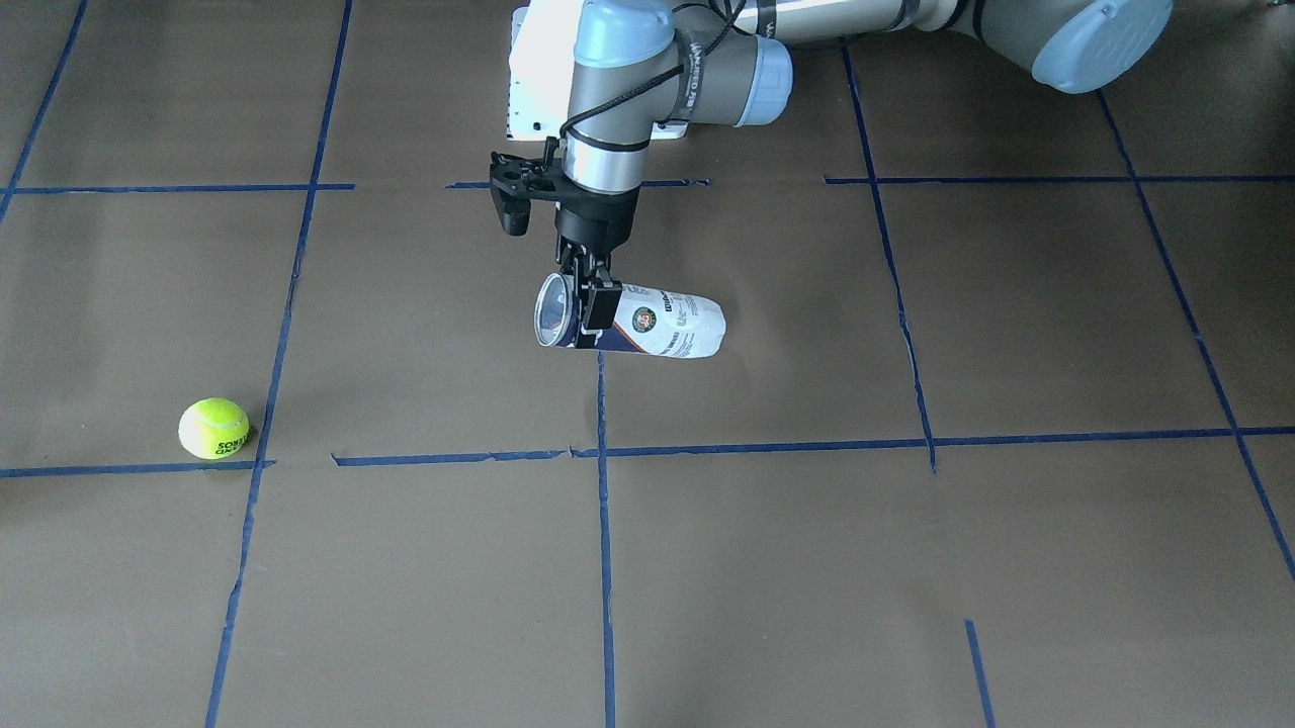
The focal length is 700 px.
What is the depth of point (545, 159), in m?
0.623
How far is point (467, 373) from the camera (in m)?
0.870
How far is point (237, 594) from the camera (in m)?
0.753
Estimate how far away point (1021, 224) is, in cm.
100.5
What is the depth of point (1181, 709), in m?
0.750
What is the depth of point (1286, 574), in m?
0.809
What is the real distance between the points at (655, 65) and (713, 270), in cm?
41.4
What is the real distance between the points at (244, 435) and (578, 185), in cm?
50.3
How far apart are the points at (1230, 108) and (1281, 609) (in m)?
0.799
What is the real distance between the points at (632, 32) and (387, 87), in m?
0.669
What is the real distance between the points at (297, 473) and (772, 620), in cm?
56.4
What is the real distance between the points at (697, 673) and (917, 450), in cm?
37.2
